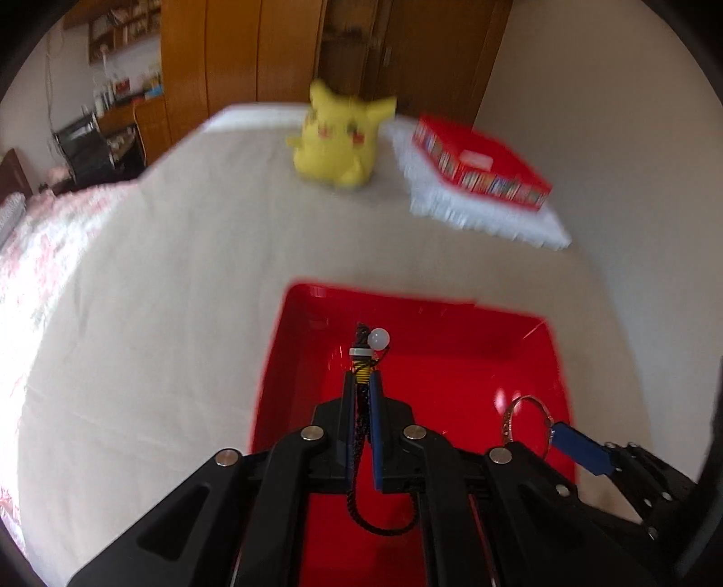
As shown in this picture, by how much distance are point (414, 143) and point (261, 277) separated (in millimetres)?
467

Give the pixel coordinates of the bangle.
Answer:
(531, 398)

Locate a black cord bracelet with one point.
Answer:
(378, 339)

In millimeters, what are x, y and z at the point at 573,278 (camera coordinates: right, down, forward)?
(391, -52, 400)

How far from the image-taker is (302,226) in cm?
34.5

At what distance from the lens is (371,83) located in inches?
66.53

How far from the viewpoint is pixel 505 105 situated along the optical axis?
1423 mm

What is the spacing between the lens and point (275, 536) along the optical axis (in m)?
0.04

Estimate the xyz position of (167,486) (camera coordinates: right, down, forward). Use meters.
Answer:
(-0.165, 0.152, 0.153)

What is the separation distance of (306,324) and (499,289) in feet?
0.84

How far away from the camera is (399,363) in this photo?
0.26 meters

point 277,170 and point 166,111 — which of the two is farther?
point 166,111

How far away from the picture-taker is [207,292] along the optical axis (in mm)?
267

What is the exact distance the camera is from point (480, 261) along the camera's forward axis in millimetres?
365

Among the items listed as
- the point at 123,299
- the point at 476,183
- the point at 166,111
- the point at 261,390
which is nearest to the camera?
the point at 261,390

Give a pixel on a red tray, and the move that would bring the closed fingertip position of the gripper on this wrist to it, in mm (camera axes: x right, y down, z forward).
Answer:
(452, 361), offset (93, 21, 137)

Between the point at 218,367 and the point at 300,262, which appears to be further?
the point at 300,262

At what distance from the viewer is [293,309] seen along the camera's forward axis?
0.22 metres

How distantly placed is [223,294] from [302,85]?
174.0 cm

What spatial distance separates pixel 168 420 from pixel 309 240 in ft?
0.85
